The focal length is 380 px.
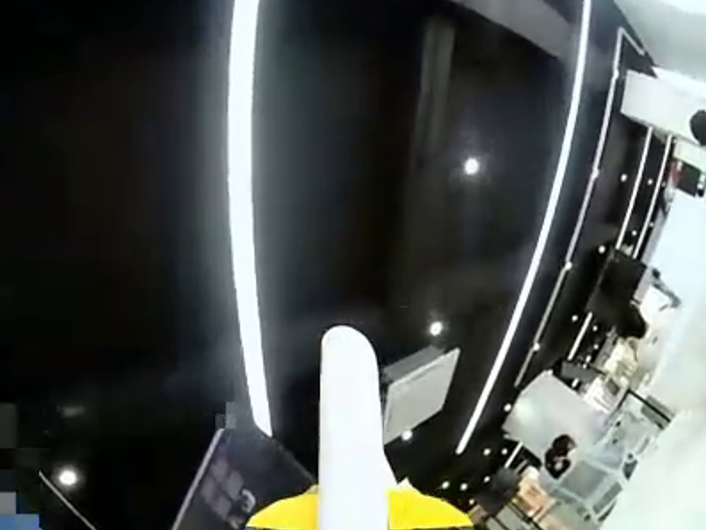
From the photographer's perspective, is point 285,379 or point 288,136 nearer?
point 288,136

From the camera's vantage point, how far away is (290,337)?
2683 mm

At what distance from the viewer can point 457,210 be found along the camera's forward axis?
10.210ft

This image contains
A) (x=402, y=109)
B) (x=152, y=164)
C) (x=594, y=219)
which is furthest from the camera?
(x=594, y=219)

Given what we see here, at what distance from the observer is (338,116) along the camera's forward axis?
222.1 centimetres

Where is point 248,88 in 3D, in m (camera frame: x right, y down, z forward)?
(-0.460, -0.803, 1.499)

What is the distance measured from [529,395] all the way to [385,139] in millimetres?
5459

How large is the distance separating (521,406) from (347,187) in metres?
5.427

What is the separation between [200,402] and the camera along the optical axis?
7.894 feet

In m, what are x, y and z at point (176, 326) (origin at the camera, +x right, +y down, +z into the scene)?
(-1.099, 0.353, 2.133)

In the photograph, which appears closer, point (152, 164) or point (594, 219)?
point (152, 164)

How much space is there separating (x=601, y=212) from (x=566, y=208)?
1.323 m

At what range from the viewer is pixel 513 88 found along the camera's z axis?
2.886 meters

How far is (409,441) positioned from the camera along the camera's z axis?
13.867ft

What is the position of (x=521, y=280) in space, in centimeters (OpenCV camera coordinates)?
(202.1, 13.4, 418.4)

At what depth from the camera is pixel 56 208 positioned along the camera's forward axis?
4.838 feet

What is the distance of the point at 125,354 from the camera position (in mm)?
1976

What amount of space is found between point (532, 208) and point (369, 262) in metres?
2.145

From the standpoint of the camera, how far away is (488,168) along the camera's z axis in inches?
122.72

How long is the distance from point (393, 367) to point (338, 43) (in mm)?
2697

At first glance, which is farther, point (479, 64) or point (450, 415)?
point (450, 415)

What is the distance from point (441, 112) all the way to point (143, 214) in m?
2.142

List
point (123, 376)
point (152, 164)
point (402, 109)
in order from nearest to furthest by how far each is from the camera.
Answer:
1. point (152, 164)
2. point (123, 376)
3. point (402, 109)
